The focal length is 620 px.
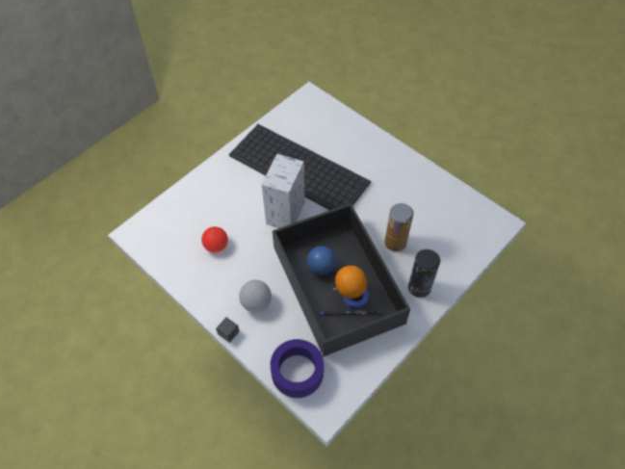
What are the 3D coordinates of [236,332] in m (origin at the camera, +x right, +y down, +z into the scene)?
(-0.167, 0.215, 1.364)

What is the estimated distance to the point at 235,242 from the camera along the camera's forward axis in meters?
1.51

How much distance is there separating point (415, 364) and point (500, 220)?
0.75m

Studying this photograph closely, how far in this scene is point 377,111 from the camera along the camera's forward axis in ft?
8.98

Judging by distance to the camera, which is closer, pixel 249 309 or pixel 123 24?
pixel 249 309

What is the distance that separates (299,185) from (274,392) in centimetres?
47.1

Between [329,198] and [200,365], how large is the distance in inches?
34.43

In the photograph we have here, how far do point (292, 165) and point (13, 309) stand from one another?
136.7cm

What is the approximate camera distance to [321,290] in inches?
56.36

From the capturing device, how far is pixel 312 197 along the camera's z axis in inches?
61.40

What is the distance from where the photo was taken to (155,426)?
1996 millimetres

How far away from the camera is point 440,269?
4.806 feet

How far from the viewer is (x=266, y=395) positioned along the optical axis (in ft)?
6.73

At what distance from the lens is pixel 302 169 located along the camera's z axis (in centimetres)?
144.5

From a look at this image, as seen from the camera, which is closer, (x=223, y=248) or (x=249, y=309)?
(x=249, y=309)

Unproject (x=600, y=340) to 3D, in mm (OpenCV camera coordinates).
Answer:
(979, 360, 2157)

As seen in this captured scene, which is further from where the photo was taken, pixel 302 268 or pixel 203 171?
pixel 203 171
